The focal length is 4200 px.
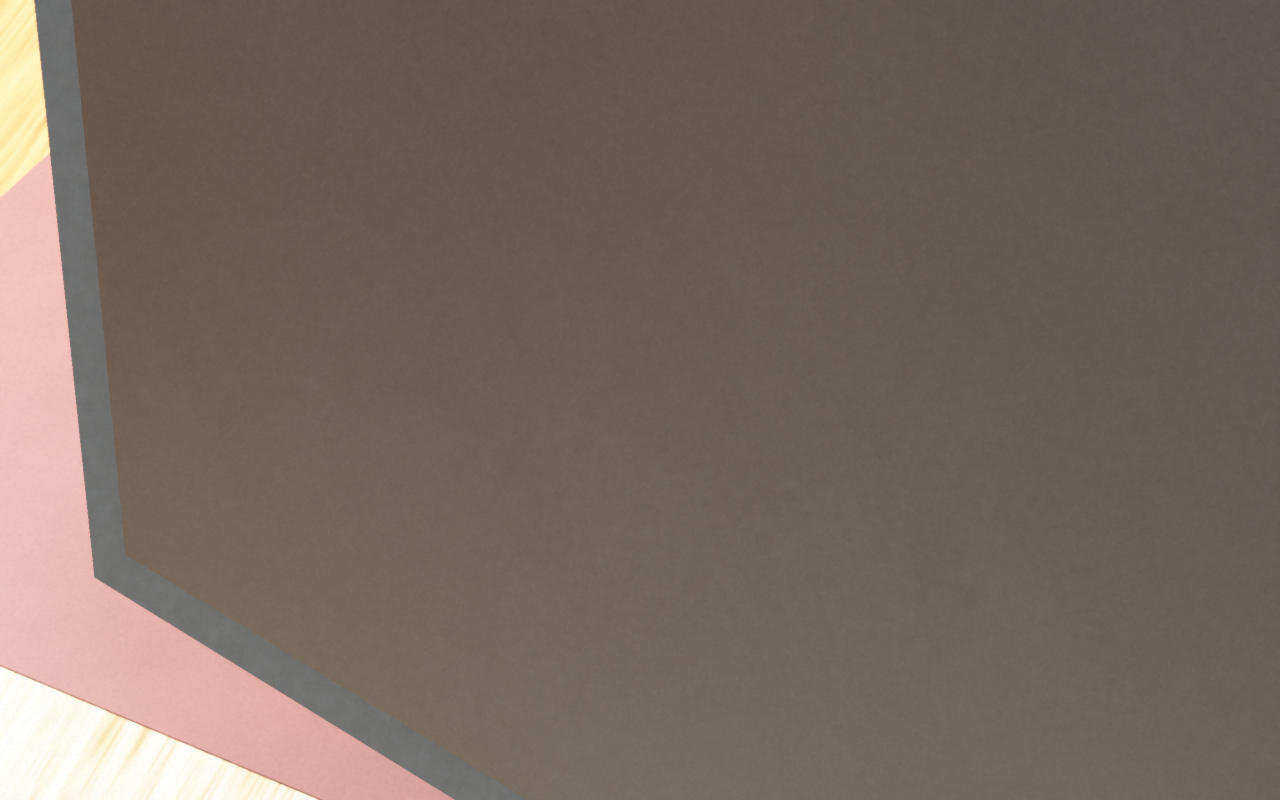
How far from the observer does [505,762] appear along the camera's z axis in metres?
0.660

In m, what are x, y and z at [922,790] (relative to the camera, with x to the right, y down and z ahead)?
(0.040, 0.055, 0.592)

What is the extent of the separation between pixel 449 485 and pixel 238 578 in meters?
0.067

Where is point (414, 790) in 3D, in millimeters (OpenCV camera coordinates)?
(-46, 79, 850)

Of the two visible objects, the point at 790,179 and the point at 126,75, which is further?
the point at 126,75

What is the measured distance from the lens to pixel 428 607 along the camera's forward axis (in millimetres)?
651

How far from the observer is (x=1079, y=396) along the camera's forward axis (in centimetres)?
52.9

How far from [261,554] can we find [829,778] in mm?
117

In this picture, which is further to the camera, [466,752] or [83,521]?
[83,521]

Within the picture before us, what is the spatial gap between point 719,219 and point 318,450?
114 millimetres

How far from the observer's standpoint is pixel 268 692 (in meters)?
0.871

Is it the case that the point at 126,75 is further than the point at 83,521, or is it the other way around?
the point at 83,521

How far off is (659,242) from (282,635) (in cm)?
14.4

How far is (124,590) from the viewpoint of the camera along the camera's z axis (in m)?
0.711

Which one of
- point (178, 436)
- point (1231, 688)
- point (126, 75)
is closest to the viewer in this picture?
point (1231, 688)

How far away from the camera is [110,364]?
2.218ft

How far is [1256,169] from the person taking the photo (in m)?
0.489

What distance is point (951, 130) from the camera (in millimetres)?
519

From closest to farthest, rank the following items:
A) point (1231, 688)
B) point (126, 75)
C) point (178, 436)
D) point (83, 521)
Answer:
point (1231, 688)
point (126, 75)
point (178, 436)
point (83, 521)

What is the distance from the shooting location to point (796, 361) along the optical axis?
56.2 cm

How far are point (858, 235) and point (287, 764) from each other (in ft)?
1.127

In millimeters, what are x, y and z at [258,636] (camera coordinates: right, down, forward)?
(-63, 39, 690)
